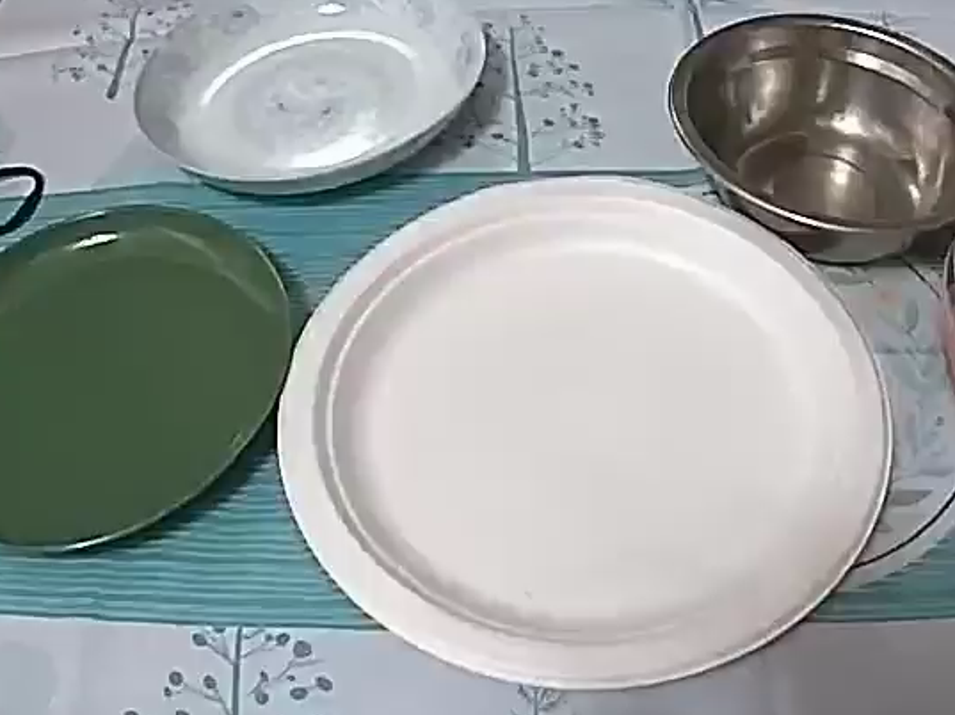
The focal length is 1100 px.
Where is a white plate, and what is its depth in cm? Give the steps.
Pixel: (587, 431)
Opposite edges: (278, 433), (891, 433)
Span in pixels = 891 - 278 = 613 px
Real span: about 23.0 cm
Distance from the camera = focal length * real span / span in pixels = 1100 * 23.0 / 613 = 41.3 cm
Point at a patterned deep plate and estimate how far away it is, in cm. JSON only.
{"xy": [312, 79], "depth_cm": 54.0}
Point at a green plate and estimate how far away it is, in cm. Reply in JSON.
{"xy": [98, 377], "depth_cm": 42.6}
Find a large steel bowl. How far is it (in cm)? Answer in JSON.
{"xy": [836, 132], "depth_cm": 49.3}
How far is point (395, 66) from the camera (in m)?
0.538
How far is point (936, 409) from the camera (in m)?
0.415
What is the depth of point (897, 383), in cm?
42.3
